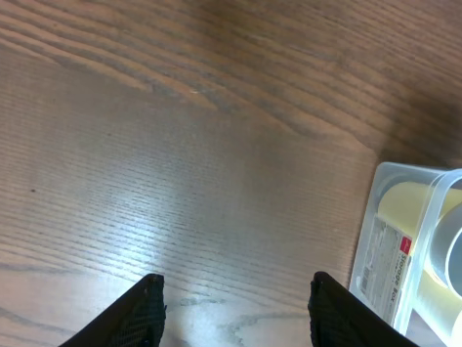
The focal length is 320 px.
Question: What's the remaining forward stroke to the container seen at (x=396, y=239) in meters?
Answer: 0.136 metres.

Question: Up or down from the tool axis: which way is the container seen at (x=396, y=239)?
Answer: Down.

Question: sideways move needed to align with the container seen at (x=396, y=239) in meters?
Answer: Right 0.134 metres.

